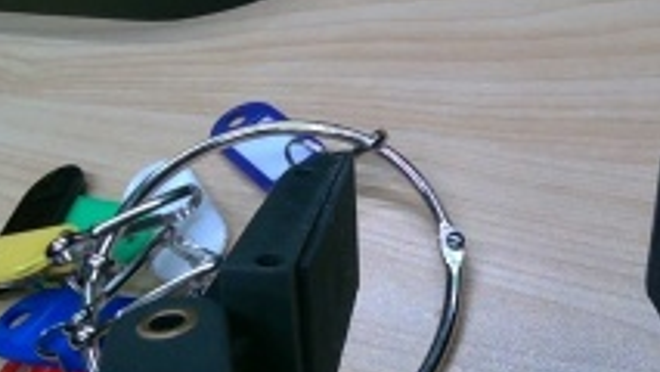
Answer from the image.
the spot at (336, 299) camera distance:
4 in
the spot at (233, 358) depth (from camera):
3 in
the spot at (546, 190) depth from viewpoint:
6 in
